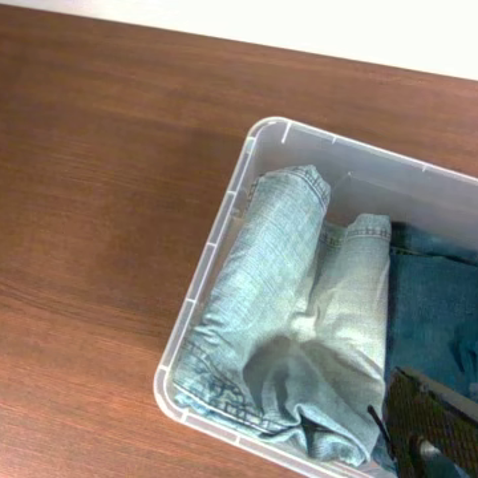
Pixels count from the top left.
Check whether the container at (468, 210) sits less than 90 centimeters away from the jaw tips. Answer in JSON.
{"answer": true}
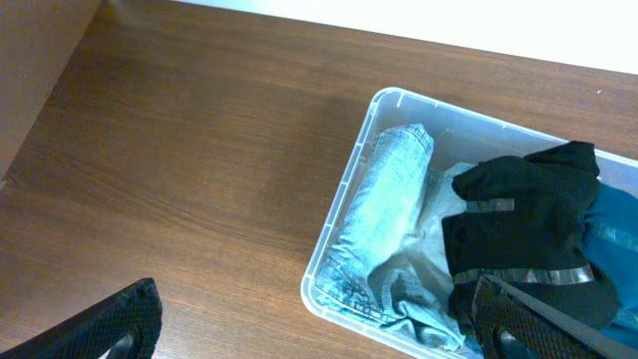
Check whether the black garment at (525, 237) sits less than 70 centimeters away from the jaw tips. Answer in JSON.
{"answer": true}
